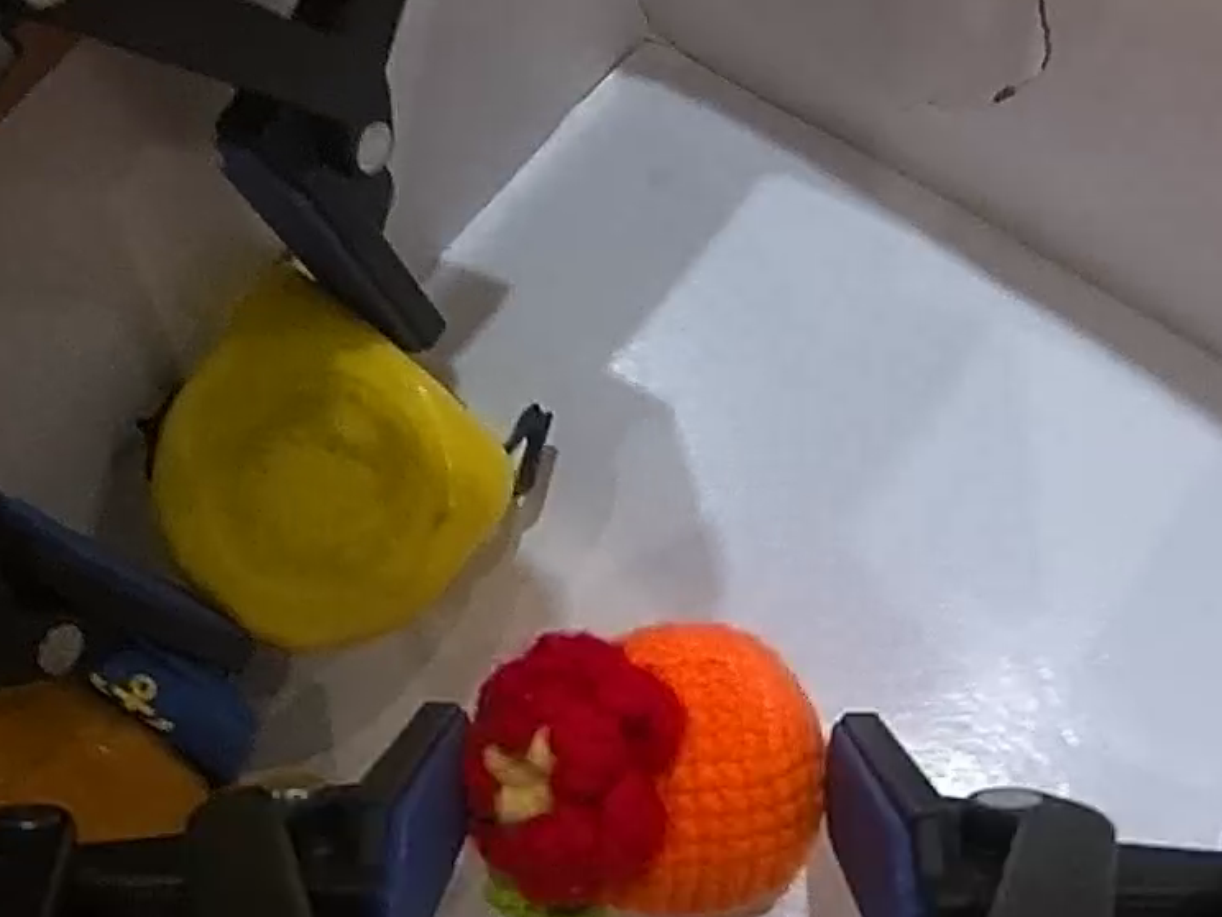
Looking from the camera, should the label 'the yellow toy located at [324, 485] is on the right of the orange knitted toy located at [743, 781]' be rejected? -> yes
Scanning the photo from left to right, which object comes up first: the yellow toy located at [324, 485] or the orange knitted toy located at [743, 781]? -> the yellow toy
